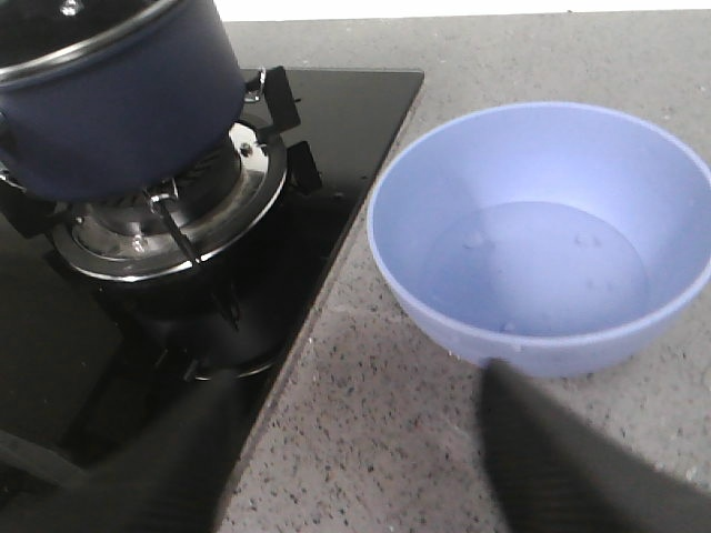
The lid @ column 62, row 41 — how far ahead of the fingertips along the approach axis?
176 mm
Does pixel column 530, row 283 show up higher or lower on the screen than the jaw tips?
higher
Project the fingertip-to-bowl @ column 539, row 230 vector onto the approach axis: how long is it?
190 mm
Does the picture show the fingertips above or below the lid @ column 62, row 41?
below
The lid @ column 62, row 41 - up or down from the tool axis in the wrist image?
up
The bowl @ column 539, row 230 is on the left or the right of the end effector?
right
